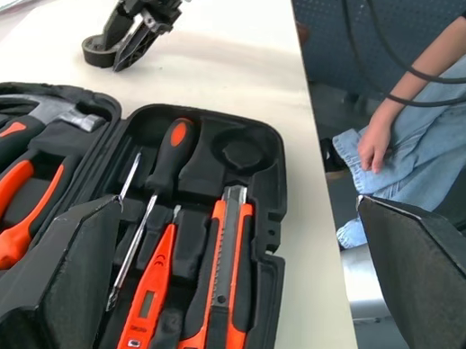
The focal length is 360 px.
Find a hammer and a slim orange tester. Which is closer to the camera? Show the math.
Hammer: pixel (50, 108), depth ≈ 32.6 cm
Slim orange tester: pixel (145, 306), depth ≈ 20.8 cm
Comparison: 20.8 < 32.6
Answer: slim orange tester
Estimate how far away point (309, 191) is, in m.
0.313
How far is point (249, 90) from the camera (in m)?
0.410
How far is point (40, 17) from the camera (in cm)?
48.8
